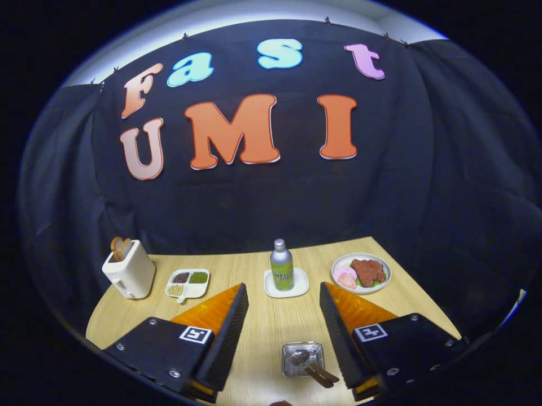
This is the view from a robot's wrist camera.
Please tell me the depth of point column 170, row 208 as seen from the camera. Give it in millimeters. Digits only.

773

Give me the range from the camera to the green bottle. Give it in millimeters. Digits only. Answer "N/A" if you can't see it.

456

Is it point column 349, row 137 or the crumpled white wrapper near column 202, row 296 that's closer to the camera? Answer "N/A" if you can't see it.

N/A

At what distance from the camera does the wooden table near column 262, row 326 appear (millimeters)? Digits only. Answer "N/A" if you can't see it.

370

As seen in the photo, which lies farther from the camera: the white square coaster or point column 374, row 298? Answer "N/A" if you can't see it.

white square coaster

